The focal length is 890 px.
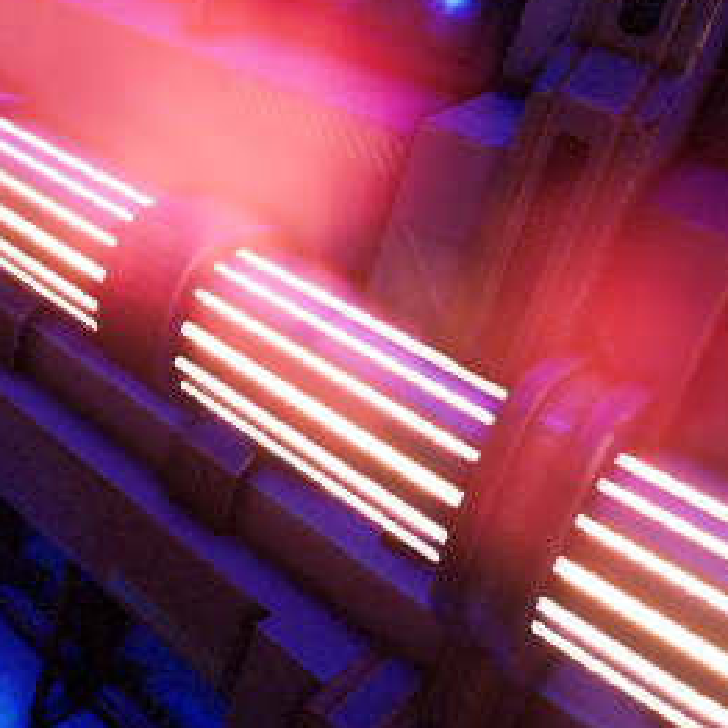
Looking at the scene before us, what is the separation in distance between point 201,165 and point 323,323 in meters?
1.25

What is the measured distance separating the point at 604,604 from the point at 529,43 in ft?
7.01

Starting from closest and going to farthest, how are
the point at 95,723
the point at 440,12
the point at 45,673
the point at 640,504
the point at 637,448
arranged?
the point at 640,504 < the point at 637,448 < the point at 440,12 < the point at 45,673 < the point at 95,723

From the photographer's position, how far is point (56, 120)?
14.9 feet

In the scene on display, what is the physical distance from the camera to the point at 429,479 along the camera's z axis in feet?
10.2

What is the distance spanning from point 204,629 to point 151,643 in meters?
1.56

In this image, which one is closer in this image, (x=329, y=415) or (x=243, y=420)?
(x=329, y=415)

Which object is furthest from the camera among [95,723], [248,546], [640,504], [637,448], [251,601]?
[95,723]

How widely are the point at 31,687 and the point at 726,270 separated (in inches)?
215

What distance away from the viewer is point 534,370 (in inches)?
114

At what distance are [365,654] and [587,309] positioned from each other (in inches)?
83.3

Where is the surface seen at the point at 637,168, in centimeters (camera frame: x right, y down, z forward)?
(82, -61, 280)

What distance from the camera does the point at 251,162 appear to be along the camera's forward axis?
3920mm

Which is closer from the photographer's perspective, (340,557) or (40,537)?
(340,557)

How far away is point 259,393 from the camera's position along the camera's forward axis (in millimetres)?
3454

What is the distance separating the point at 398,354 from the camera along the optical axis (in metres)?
3.26

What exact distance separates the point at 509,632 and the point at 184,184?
244 cm

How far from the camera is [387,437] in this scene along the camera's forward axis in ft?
10.4

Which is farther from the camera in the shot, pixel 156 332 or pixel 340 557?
pixel 340 557

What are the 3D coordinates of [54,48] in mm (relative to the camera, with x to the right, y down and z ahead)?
(-1663, -1691, 4442)

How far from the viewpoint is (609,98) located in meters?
2.80

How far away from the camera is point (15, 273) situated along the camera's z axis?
4.23m

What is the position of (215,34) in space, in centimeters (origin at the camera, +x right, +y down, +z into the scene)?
(-74, -163, 418)
